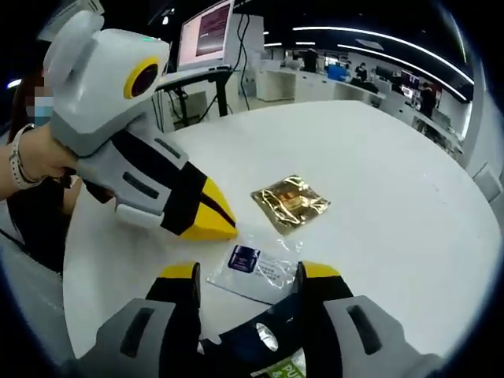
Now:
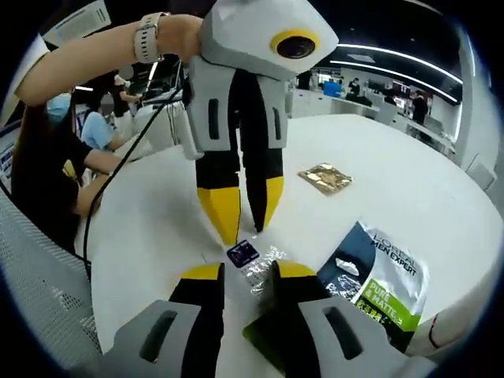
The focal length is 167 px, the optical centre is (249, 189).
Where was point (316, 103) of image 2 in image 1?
[320, 86]
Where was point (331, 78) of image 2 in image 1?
[337, 62]
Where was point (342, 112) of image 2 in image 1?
[345, 97]
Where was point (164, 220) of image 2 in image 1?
[109, 246]
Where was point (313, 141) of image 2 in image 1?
[294, 139]
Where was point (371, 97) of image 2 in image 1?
[378, 84]
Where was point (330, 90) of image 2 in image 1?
[334, 73]
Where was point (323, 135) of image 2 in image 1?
[310, 129]
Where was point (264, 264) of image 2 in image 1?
hidden
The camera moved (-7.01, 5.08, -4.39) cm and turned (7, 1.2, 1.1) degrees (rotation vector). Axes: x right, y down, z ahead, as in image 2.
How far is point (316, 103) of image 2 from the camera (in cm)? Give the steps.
Match in image 1: (320, 86)
Lens distortion: too large to triangulate
Depth ≈ 214.2 cm
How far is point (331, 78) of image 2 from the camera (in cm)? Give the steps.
Match in image 1: (337, 62)
Lens distortion: too large to triangulate
Depth ≈ 408.8 cm
